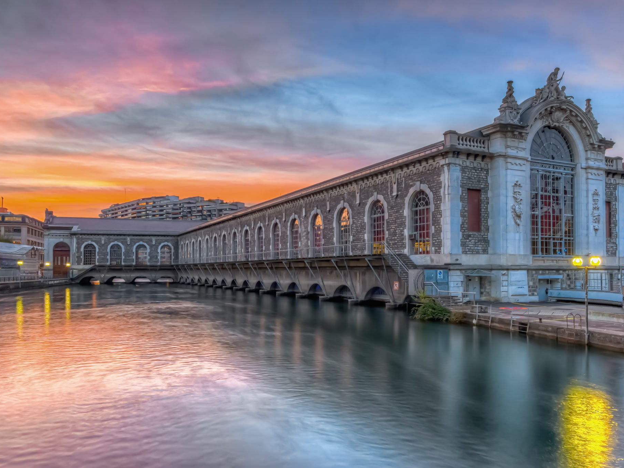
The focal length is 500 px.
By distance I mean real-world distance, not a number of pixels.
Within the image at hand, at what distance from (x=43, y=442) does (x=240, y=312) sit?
2214cm

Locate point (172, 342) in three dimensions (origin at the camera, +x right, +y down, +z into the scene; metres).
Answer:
(-5.25, 4.09, 18.56)

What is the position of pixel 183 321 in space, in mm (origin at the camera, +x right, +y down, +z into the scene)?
(-6725, 4563, 25882)

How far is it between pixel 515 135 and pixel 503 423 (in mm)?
23021

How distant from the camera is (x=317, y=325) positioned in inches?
935

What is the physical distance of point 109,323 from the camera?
2483cm

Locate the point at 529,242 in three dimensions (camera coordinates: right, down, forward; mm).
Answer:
(12880, 532, 29660)

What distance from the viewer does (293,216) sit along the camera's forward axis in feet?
151

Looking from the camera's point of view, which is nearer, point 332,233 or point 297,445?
point 297,445

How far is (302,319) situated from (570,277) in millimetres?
17474

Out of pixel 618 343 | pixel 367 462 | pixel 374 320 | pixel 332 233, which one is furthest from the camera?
pixel 332 233

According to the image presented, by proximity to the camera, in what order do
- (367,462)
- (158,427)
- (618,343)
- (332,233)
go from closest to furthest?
(367,462)
(158,427)
(618,343)
(332,233)

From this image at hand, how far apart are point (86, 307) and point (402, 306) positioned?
872 inches

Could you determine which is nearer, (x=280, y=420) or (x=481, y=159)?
(x=280, y=420)

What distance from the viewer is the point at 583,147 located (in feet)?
107

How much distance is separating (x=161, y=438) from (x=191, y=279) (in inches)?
2734

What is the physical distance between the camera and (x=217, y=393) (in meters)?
11.2

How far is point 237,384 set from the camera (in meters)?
12.1

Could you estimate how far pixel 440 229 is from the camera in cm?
2831

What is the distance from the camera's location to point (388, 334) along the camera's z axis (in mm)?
20404

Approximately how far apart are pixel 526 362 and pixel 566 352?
6.58 feet

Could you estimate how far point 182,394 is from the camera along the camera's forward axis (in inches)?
439

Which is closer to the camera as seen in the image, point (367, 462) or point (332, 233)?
point (367, 462)
